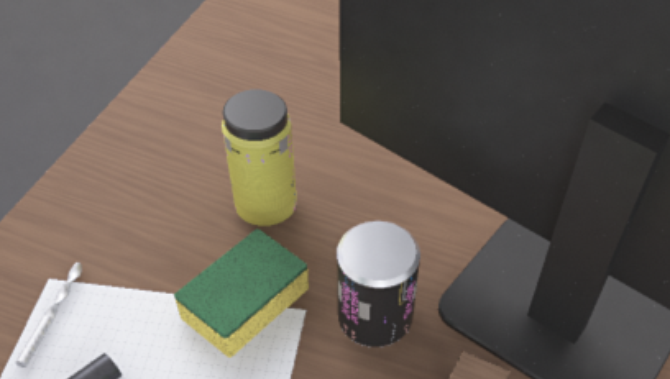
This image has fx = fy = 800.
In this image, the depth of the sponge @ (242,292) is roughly 76.2 cm.
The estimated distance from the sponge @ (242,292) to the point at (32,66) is 169.0 cm.
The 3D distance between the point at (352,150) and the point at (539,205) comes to 29.4 cm.
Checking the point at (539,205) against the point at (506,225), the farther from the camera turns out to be the point at (506,225).
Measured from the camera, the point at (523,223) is 73.8 cm away.
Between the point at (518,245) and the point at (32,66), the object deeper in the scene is the point at (32,66).
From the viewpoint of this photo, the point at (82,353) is 77.0 cm away.
